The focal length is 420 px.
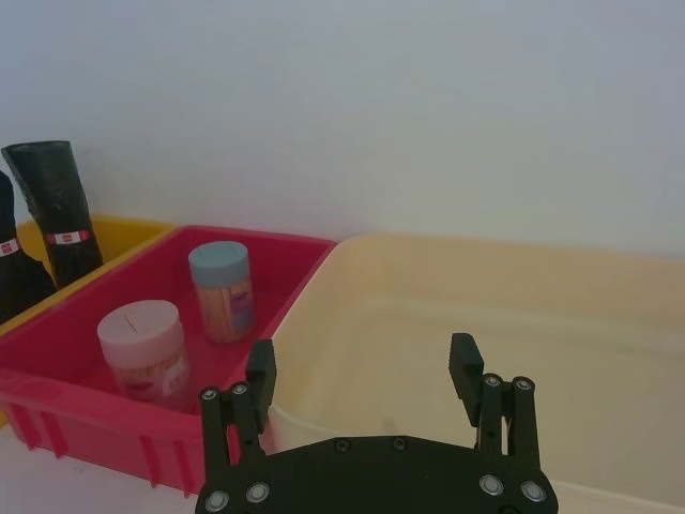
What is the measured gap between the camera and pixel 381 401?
1.049 feet

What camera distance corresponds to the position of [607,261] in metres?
0.358

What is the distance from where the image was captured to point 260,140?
0.402 metres

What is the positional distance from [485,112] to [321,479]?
314mm

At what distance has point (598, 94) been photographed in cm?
30.9

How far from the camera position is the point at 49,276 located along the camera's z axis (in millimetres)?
392

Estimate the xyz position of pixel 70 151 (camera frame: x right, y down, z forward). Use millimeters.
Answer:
(-257, -99, 389)

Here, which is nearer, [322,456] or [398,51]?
[322,456]

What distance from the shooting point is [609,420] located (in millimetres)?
294

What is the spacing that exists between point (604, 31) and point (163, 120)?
0.384 metres

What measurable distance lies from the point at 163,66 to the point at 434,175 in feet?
0.895

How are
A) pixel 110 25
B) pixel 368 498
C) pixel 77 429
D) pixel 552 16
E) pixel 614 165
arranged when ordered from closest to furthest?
pixel 368 498
pixel 77 429
pixel 552 16
pixel 614 165
pixel 110 25

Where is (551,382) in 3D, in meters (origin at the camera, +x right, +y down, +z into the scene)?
(0.163, 0.099, 0.327)

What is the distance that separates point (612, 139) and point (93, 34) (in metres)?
0.465

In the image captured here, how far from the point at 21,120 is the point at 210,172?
0.731 ft

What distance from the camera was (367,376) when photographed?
0.341 meters

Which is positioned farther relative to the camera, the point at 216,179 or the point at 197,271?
the point at 216,179

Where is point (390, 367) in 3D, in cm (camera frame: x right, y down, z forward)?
(3.8, 9.2, 34.9)

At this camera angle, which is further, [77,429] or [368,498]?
[77,429]

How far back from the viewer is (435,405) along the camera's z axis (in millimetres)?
317

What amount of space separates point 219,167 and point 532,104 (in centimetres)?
29.1

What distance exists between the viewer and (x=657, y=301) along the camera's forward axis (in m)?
0.359

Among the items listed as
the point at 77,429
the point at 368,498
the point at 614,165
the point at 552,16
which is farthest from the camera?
the point at 614,165
